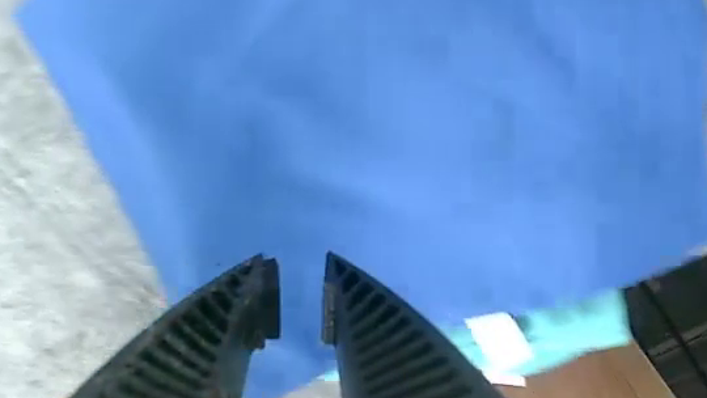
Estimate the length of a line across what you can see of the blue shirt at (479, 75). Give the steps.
Real size: about 21.0 cm
Opposite edges: (117, 192), (705, 2)
Size in the image = sqrt((705 - 117)^2 + (192 - 2)^2) = 618 px
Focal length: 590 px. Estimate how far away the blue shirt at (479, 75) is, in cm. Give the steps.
Distance = focal length * real size / size in the image = 590 * 21.0 / 618 = 20.0 cm
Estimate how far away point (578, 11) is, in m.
0.189
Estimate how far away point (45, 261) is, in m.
0.246
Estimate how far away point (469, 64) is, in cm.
19.8
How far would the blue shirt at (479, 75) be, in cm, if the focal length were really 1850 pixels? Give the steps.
Distance = focal length * real size / size in the image = 1850 * 21.0 / 618 = 62.9 cm
